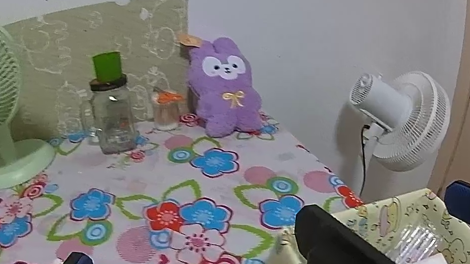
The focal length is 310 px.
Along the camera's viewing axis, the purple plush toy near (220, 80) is 60.3 centimeters out.
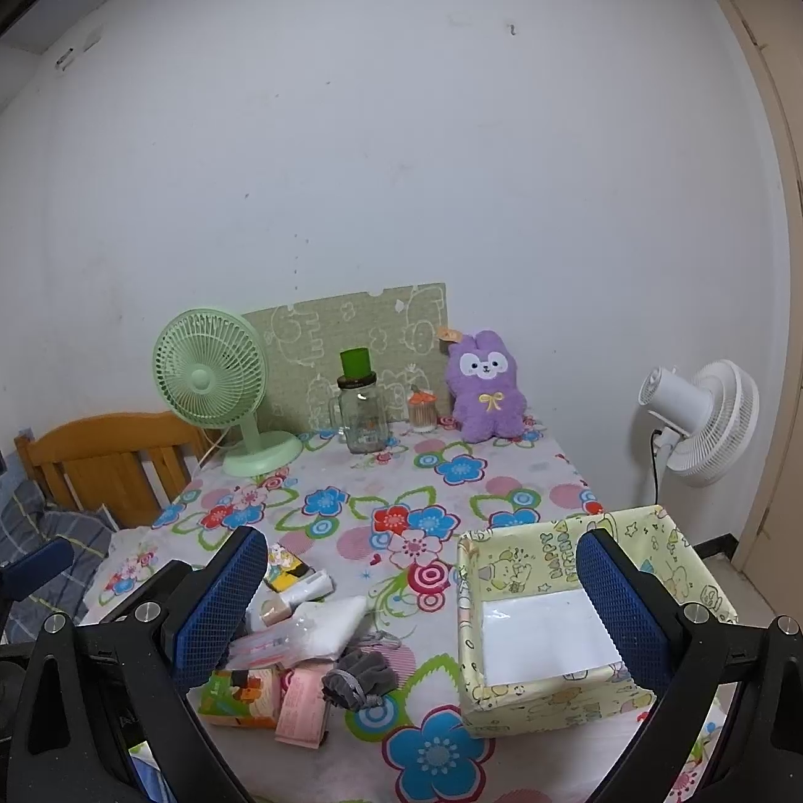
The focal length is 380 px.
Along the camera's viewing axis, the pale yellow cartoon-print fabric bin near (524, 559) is 31.6 centimeters out.
